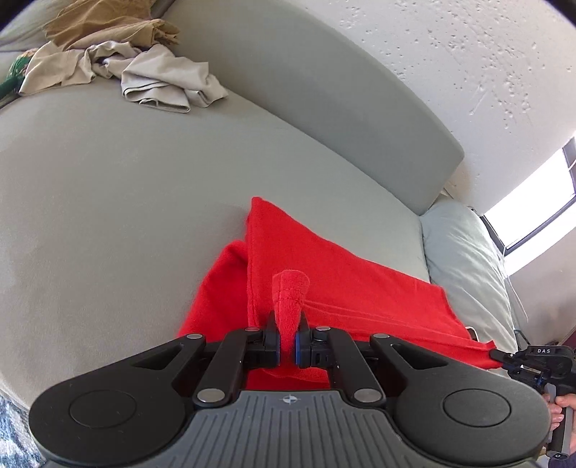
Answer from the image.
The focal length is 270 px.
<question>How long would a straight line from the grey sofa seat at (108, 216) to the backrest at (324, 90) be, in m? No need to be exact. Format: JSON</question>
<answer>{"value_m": 0.53}</answer>
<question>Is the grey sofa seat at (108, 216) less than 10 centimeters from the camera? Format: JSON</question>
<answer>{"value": false}</answer>
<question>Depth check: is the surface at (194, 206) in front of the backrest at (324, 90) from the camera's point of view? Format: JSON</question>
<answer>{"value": true}</answer>
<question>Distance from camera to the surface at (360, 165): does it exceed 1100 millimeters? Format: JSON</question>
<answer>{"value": false}</answer>
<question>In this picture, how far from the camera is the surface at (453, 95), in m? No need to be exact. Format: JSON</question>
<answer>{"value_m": 0.59}</answer>
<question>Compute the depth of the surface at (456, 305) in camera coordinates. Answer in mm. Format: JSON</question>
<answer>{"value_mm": 469}</answer>
